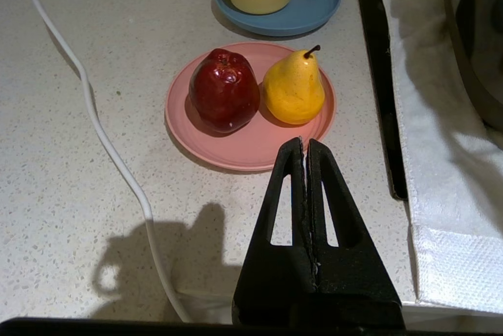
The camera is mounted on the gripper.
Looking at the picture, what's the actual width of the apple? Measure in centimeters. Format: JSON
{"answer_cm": 7.1}
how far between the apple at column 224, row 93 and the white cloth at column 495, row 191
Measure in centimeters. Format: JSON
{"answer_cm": 30.0}
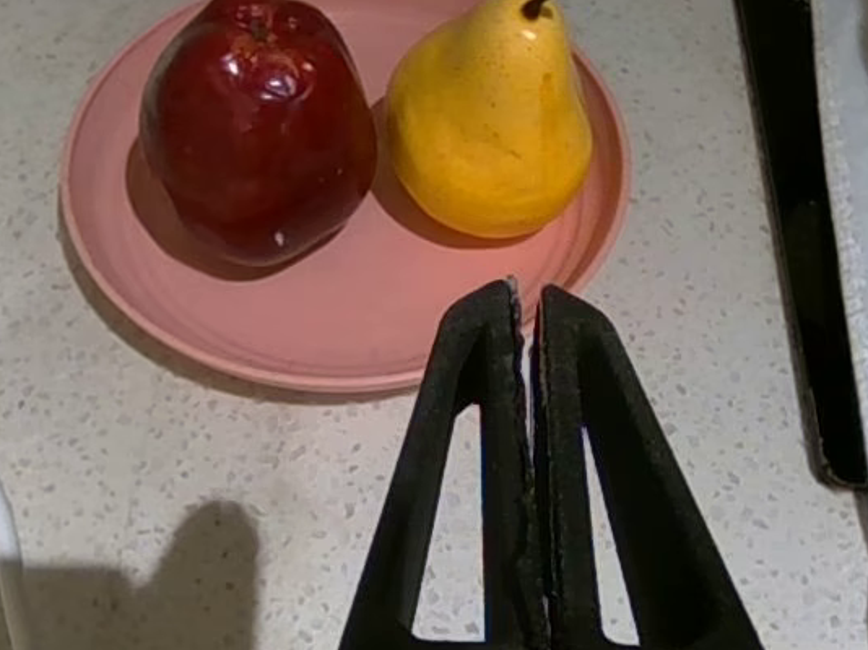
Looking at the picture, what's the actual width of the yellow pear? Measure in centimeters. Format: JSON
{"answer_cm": 6.4}
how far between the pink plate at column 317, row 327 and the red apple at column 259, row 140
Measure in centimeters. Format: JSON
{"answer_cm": 7.0}
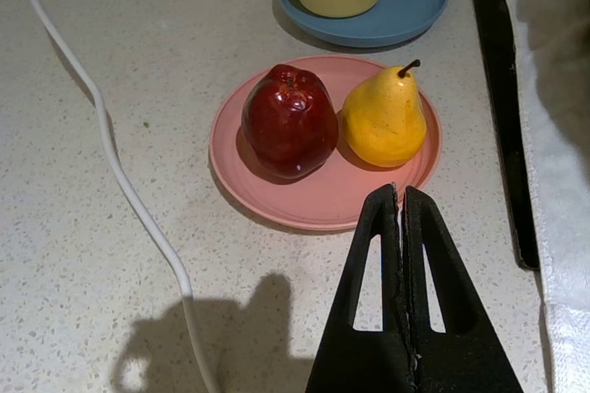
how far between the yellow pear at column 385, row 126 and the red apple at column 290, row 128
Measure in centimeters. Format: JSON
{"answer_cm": 7.4}
